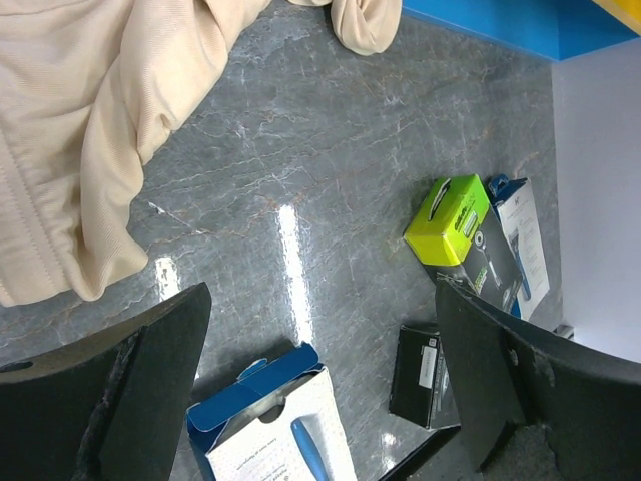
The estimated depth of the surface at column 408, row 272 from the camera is 45 centimetres.
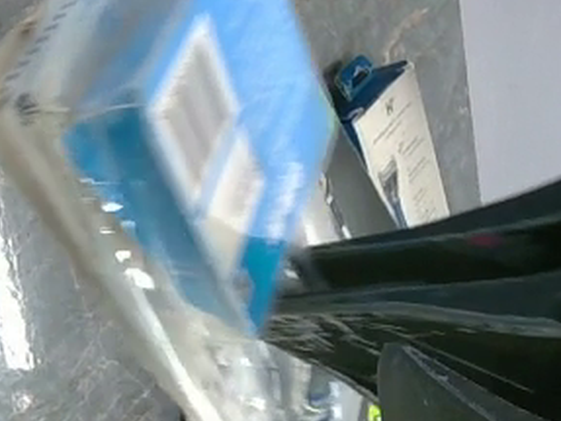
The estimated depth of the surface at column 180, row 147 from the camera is 14 centimetres.
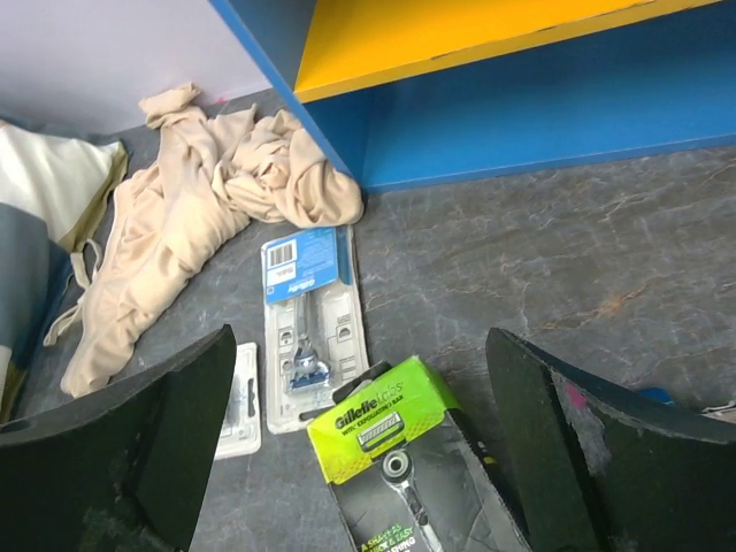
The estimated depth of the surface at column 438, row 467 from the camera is 28 centimetres.
